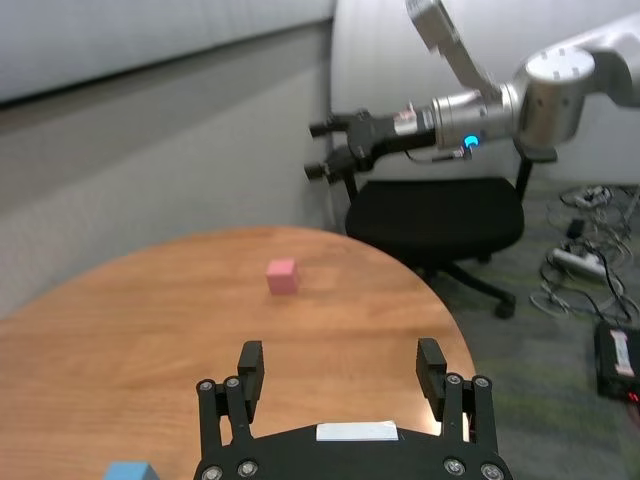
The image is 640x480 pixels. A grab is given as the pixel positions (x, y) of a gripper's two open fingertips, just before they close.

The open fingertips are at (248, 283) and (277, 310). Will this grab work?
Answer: No

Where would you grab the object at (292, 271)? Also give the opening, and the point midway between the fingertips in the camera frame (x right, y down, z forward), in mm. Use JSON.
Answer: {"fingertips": [[264, 283], [306, 281]], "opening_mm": 53, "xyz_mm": [-36, 46, 470]}

